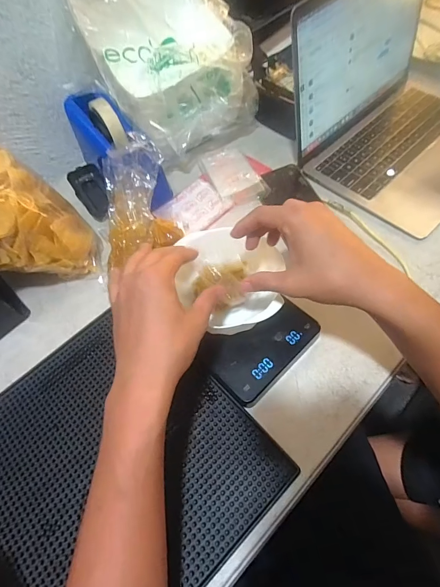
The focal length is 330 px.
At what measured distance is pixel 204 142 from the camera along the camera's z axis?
0.60 m

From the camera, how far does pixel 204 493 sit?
325 mm

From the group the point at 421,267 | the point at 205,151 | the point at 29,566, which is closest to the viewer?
the point at 29,566

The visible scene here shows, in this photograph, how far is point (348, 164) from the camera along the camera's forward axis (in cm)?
53.0

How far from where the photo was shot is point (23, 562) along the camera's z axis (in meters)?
0.31

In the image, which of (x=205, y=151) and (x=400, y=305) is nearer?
(x=400, y=305)

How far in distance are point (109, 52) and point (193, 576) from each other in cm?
64.3

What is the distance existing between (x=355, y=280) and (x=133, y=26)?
0.49m

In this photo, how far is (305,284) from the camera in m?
0.28

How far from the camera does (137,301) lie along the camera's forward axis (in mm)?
267

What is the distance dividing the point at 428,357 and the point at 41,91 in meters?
0.63

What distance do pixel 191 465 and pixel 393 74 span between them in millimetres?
696

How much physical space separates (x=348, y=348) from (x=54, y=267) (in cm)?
38.3

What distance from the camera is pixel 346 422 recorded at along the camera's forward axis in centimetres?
34.5

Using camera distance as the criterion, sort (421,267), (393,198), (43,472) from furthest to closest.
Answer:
(393,198), (421,267), (43,472)

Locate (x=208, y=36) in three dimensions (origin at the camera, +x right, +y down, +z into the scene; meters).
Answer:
(-0.017, -0.389, 0.503)

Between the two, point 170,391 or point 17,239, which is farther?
point 17,239

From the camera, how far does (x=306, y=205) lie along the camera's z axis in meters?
0.29

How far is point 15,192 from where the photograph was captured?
1.234 ft

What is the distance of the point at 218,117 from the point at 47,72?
10.52 inches

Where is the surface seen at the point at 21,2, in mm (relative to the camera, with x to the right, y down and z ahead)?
(-263, -384, 439)

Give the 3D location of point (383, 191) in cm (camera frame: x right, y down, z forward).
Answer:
(24.5, -15.2, 49.7)

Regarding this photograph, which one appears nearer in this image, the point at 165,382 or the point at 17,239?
the point at 165,382
